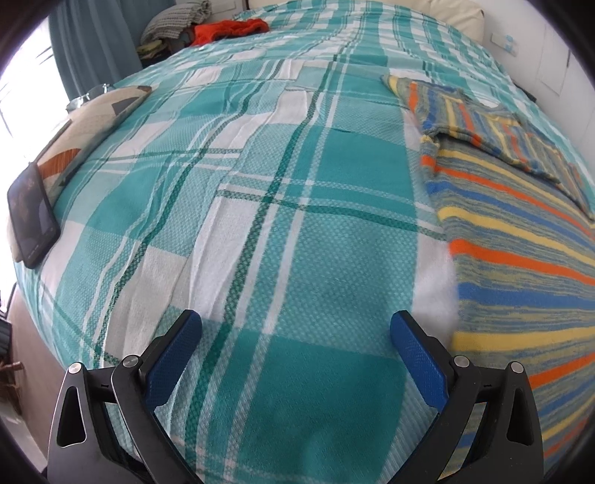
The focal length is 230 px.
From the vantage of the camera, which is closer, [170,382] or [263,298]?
[170,382]

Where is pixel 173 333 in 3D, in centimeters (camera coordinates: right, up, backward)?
(-4.9, -3.6, -7.9)

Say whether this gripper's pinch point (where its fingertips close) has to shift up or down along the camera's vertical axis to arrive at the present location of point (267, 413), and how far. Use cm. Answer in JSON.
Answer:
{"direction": "down", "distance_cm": 4.1}

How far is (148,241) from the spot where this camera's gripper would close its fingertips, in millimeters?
105

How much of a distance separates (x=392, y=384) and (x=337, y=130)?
19.0 centimetres

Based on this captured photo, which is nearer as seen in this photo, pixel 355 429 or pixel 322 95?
pixel 355 429

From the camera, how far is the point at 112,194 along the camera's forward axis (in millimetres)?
164

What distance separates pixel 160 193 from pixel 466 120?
1.125 feet

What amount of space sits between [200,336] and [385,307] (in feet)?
0.298

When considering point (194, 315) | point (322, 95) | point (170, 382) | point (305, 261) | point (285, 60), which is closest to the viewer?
point (170, 382)

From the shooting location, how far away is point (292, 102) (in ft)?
0.695

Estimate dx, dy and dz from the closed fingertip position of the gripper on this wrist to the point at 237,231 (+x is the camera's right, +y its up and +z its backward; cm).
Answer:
(-3.3, 4.4, -0.2)

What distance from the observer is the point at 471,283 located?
9.9cm

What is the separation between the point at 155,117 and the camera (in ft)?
0.813

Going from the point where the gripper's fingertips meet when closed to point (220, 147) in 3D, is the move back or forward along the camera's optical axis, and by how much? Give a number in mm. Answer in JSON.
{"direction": "forward", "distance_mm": 48}

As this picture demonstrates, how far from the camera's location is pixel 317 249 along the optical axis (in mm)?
122

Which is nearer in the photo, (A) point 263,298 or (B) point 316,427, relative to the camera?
(B) point 316,427

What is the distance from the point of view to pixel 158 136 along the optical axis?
211mm

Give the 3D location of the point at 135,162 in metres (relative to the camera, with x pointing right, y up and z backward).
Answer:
(-0.168, 0.089, -0.189)

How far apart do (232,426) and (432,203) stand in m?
0.176

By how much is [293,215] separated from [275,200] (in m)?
0.017

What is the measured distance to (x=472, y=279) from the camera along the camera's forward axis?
10.0 cm

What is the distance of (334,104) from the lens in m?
0.206

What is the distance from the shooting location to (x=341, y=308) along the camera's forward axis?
10.5cm

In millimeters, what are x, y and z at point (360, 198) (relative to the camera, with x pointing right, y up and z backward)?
(42, 30, -139)

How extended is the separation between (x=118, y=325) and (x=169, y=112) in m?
0.279

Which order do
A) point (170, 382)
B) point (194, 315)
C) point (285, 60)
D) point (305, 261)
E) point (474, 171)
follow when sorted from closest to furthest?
point (170, 382)
point (194, 315)
point (305, 261)
point (474, 171)
point (285, 60)
